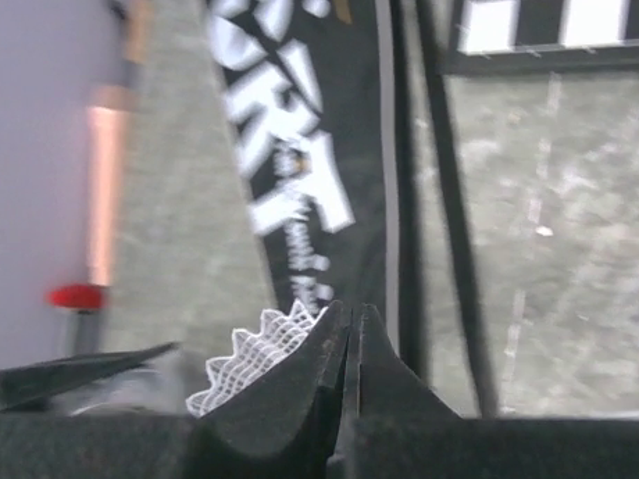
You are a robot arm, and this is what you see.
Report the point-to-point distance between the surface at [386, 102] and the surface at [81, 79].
43 centimetres
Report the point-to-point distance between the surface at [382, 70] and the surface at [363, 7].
6 centimetres
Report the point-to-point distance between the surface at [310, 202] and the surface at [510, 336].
20 centimetres
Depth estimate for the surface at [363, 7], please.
49 centimetres
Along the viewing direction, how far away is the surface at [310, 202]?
51 centimetres
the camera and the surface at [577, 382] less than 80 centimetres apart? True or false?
True
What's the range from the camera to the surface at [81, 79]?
73 centimetres
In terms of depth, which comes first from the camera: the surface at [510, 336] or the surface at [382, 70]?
The surface at [510, 336]
